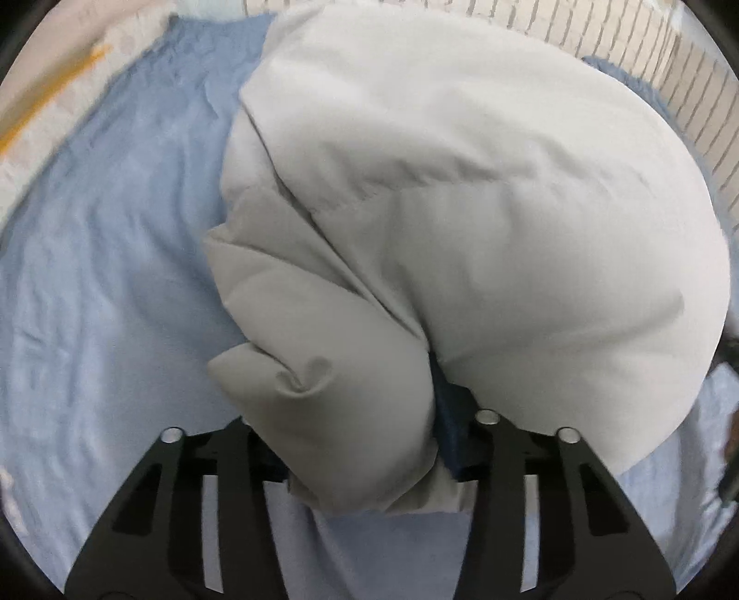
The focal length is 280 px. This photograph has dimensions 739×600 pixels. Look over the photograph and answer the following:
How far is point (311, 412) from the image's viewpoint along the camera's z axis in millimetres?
77

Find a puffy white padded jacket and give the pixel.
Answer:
(485,207)

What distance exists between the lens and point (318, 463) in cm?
7.6

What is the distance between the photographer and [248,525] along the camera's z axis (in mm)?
40

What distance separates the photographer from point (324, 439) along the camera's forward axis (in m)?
0.077

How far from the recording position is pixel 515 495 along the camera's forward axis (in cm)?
4.6

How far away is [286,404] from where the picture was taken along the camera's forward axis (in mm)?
76

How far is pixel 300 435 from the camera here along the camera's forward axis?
0.249 ft

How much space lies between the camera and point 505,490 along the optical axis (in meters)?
0.047

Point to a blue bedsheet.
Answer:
[114,276]
